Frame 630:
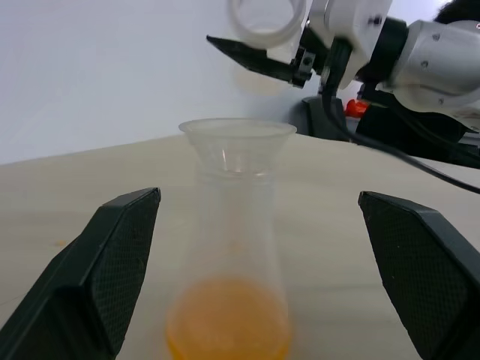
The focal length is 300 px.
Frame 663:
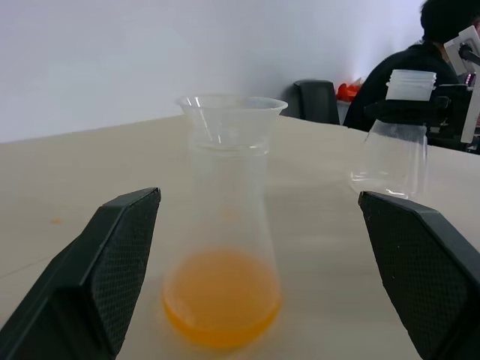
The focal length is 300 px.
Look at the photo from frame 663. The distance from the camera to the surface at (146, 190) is 9.7 centimetres.
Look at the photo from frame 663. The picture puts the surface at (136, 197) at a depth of 8.4 centimetres.
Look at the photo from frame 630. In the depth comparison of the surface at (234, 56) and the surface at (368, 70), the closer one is the surface at (368, 70).
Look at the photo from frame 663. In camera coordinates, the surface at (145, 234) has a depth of 8.6 centimetres.
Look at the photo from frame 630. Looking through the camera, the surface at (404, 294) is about 7.5 centimetres away.
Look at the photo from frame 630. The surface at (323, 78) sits 20.1 centimetres from the camera.
